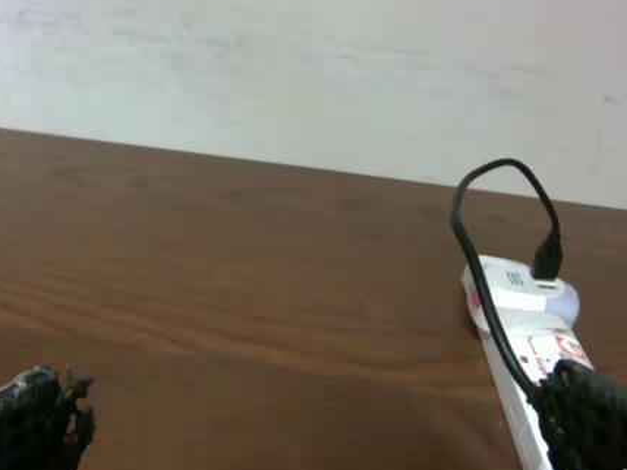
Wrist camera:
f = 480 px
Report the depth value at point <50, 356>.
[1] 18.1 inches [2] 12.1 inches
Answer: [2]
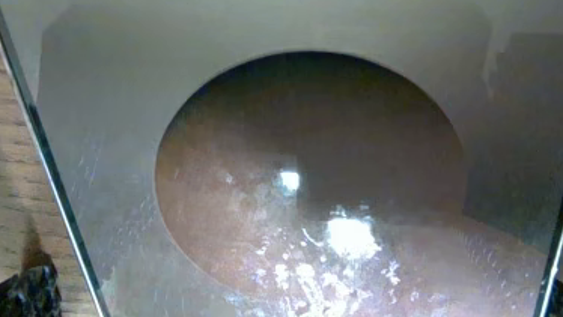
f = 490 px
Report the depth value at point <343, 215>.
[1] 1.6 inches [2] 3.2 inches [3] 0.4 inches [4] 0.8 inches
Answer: [2]
